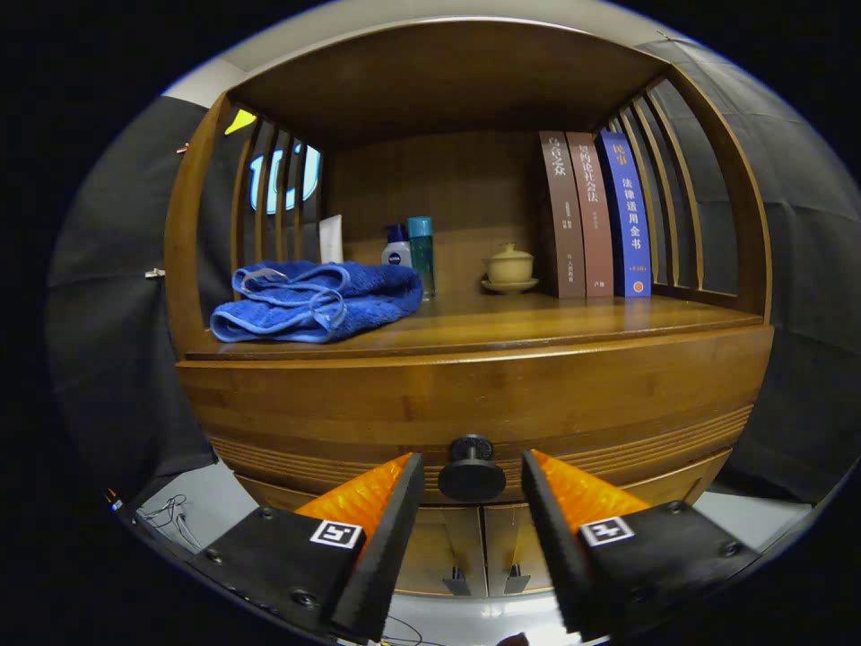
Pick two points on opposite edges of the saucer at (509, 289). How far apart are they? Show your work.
Actual size ≈ 7.0 cm
Opposite edges: (485, 287), (534, 285)
Size in pixels = √((534 − 485)² + (287 − 285)²) = 49 px
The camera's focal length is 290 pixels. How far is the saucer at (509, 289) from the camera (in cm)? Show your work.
Depth = focal length × actual size / size in pixels = 290 × 7.0 / 49 = 41.4 cm
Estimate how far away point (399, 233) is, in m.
0.428
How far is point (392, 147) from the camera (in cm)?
43.8
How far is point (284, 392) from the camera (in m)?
0.164
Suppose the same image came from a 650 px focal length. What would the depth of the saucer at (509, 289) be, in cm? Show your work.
Depth = focal length × actual size / size in pixels = 650 × 7.0 / 49 = 92.9 cm
